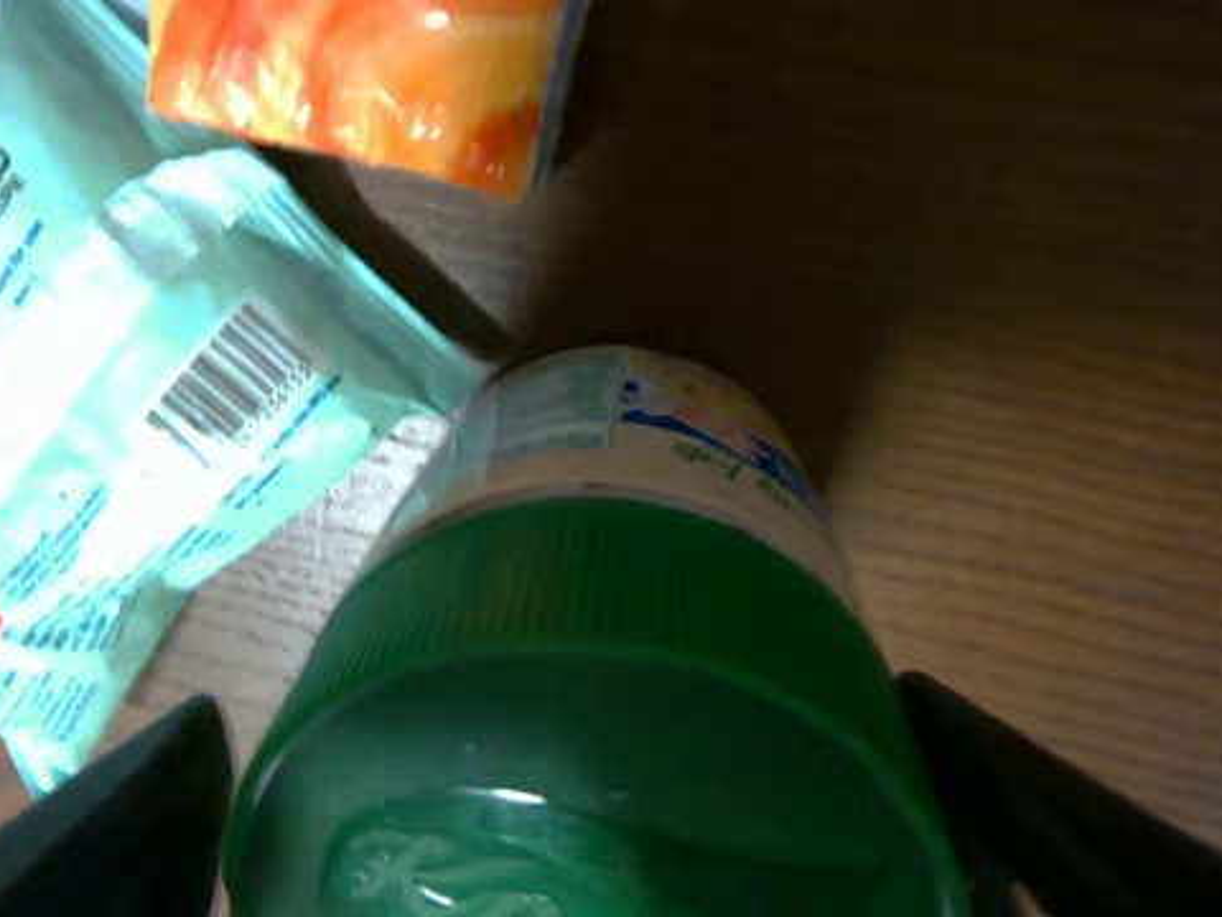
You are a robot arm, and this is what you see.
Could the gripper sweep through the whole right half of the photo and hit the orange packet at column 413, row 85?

No

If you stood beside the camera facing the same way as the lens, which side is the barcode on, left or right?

Left

